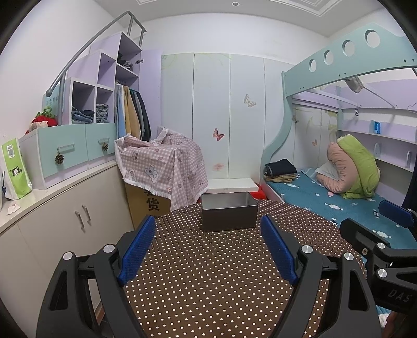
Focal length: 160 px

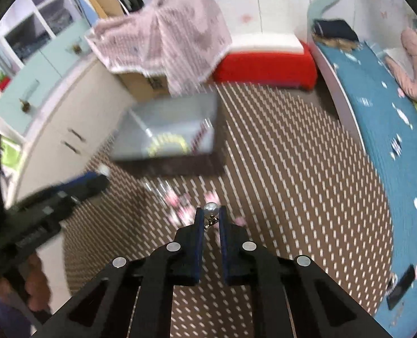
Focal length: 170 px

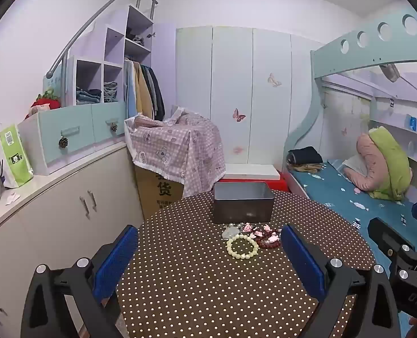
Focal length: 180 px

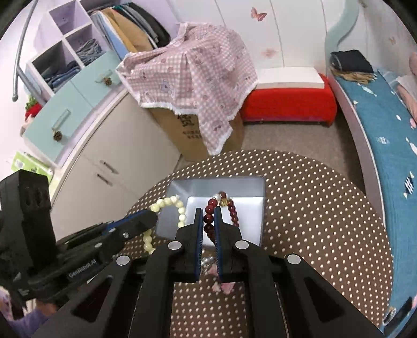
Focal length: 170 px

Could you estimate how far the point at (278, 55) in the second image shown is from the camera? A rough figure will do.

It's 36 inches away.

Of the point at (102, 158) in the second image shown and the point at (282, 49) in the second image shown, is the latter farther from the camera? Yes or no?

yes

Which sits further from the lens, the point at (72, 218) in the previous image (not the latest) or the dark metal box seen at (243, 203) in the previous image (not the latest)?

The point at (72, 218) in the previous image (not the latest), it's more distant.

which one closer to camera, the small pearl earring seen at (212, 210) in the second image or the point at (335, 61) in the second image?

The small pearl earring seen at (212, 210) in the second image, I think.

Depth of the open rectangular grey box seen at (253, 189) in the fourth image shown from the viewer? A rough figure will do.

It's roughly 9 inches from the lens.

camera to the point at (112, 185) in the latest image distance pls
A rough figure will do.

It's about 31 inches away.

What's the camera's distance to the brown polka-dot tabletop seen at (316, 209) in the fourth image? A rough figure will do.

Around 8 inches.

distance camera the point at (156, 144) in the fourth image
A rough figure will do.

Maybe 43 inches.

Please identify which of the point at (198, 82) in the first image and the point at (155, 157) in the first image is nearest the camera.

The nearer one is the point at (155, 157) in the first image.

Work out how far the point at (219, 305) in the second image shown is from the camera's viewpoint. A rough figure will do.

6 inches or so.

